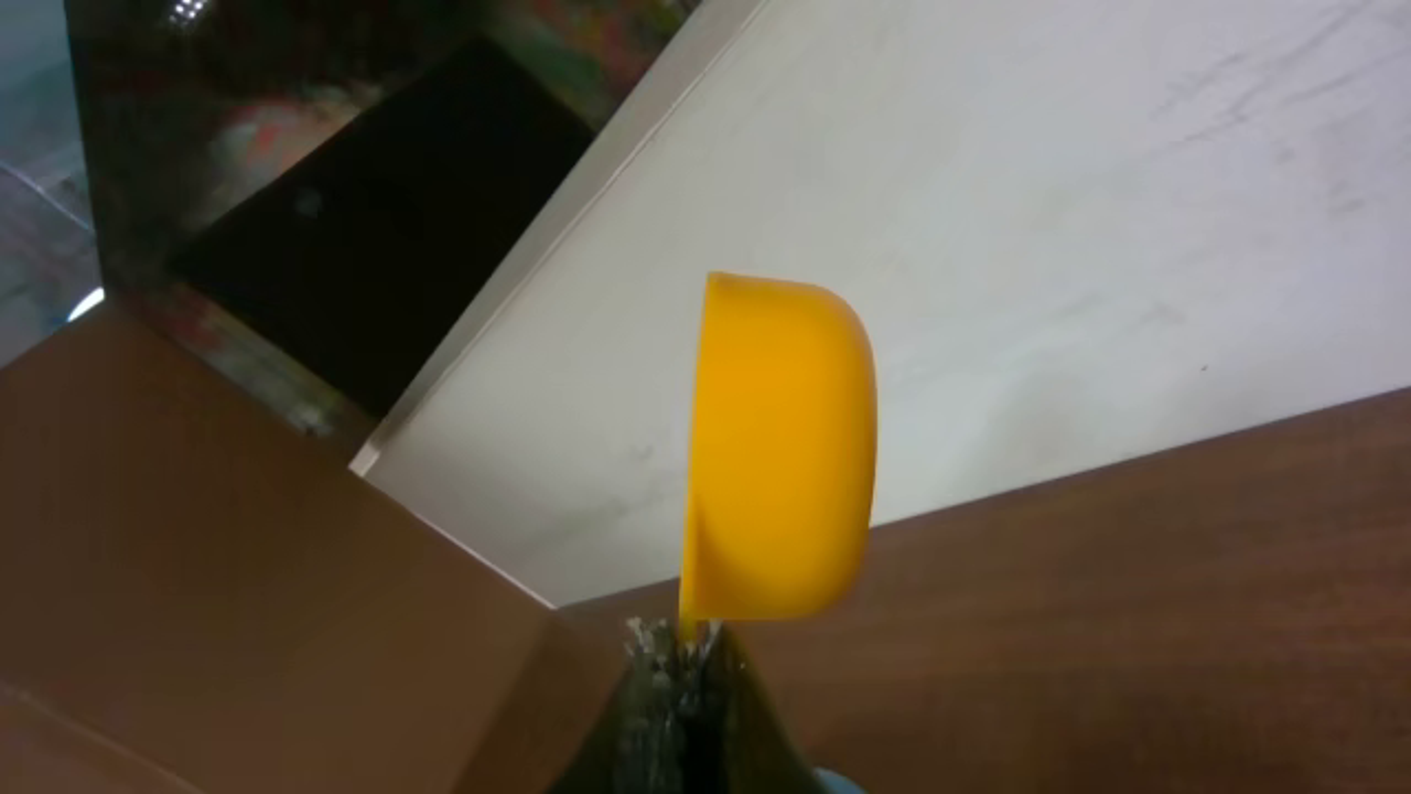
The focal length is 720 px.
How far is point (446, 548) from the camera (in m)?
1.077
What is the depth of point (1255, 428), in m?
0.414
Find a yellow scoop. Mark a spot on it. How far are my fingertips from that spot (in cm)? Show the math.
Where the fingertips would meet: at (697, 658), depth ≈ 9.5 cm
Yellow scoop: at (785, 389), depth ≈ 9.7 cm
Ahead = object depth - fingertip depth = 9.7 - 9.5 = 0.2 cm
Right of the fingertips ≈ 1.2 cm
Down from the fingertips ≈ -3.6 cm
Straight-line distance = √(ahead² + right² + down²) = √(0.2² + 1.2² + (-3.6)²) = 3.8 cm
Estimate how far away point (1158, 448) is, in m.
0.453
